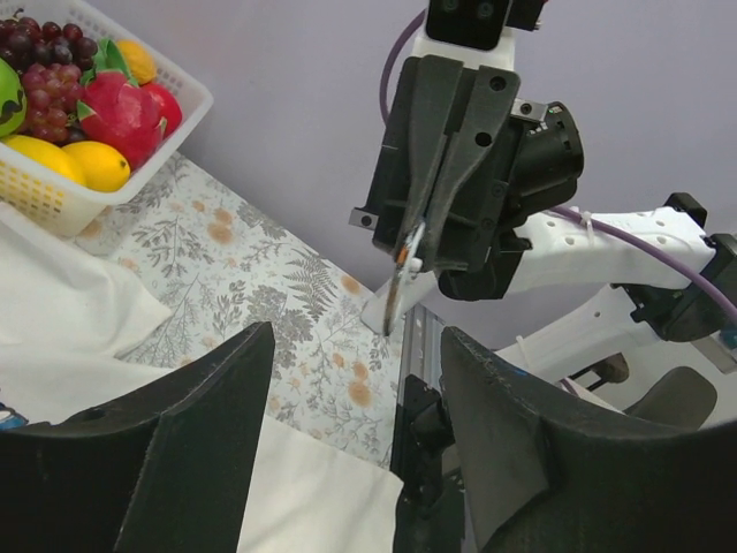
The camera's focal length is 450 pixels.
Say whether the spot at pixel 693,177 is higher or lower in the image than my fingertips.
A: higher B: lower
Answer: A
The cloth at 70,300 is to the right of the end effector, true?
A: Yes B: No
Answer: B
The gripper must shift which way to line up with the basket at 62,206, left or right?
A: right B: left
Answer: B
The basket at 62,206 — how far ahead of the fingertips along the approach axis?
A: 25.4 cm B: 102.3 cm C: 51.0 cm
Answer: A
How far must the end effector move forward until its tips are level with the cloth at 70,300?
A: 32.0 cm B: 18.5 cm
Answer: B
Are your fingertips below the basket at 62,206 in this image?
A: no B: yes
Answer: B
